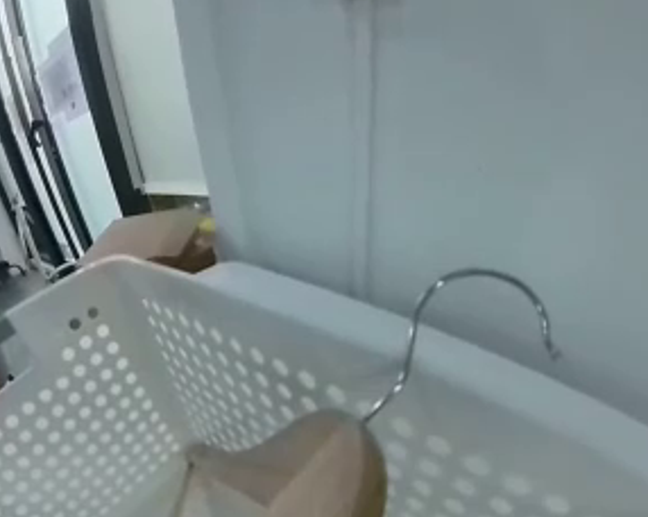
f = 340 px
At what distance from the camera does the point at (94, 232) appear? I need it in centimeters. 199.4 centimetres
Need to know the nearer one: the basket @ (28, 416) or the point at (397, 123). The basket @ (28, 416)
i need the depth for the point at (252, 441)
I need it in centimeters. 21.1 centimetres
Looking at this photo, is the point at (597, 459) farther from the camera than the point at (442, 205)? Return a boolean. False
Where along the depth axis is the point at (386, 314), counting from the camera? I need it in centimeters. 59.8 centimetres
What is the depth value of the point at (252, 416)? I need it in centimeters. 19.8 centimetres
